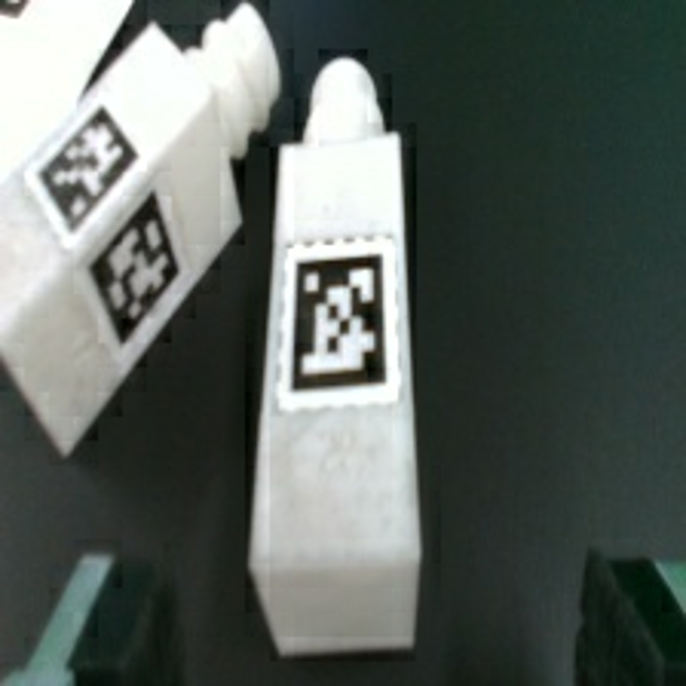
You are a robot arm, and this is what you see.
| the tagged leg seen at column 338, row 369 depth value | 9.8 centimeters |
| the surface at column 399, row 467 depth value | 8.9 centimeters |
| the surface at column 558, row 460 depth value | 12.2 centimeters |
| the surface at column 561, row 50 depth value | 17.6 centimeters |
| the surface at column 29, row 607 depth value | 11.9 centimeters |
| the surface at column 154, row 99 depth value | 13.5 centimeters |
